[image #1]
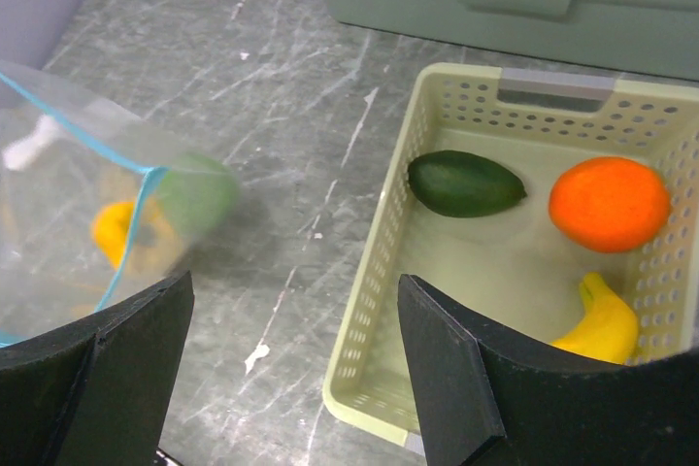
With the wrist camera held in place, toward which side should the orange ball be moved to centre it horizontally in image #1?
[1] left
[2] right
[1] left
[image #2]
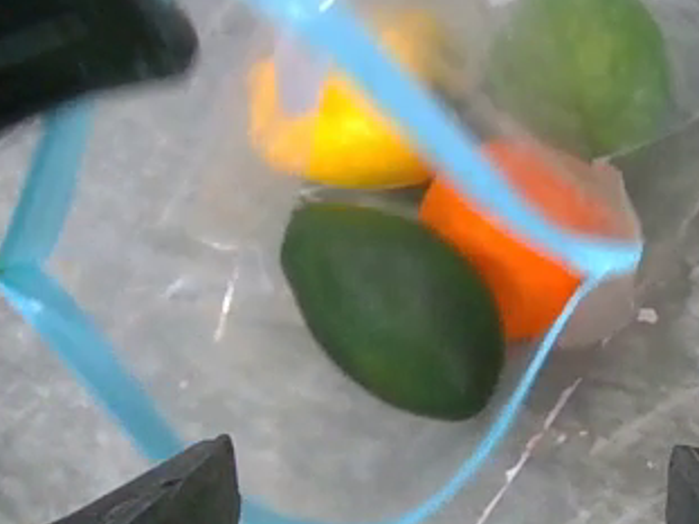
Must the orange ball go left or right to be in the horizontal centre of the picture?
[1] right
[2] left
[2] left
